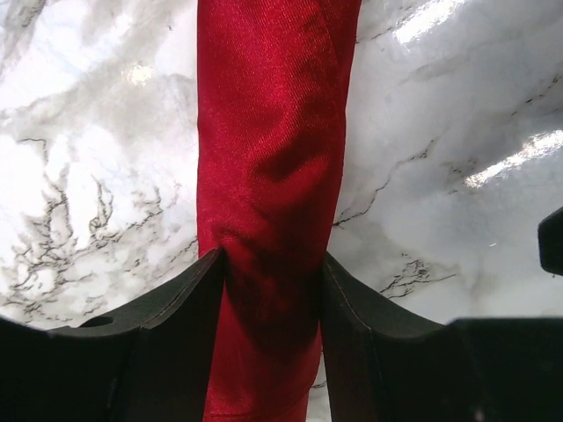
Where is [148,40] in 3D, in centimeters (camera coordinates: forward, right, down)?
(14.3, -5.7, -7.3)

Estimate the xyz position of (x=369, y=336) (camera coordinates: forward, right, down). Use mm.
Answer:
(62, 16, 22)

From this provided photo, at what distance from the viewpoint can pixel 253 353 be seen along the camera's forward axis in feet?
0.461

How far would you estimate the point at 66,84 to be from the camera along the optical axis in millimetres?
158

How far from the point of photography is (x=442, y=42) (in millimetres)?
120

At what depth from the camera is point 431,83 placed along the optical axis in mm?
124

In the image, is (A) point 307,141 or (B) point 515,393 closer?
(B) point 515,393

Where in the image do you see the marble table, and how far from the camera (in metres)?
(457, 176), 0.130 metres

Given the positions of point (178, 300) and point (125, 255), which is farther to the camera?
point (125, 255)

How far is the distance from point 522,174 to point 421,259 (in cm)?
4.9

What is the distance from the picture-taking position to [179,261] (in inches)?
6.71

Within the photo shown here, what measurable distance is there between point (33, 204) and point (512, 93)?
0.225 m

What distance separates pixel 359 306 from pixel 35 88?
0.583 feet

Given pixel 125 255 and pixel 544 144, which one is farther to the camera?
pixel 125 255

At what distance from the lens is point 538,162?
123mm

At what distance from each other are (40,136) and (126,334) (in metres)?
0.154

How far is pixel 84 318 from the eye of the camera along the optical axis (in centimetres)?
19.7

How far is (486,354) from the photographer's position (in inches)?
1.27

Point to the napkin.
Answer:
[274,133]
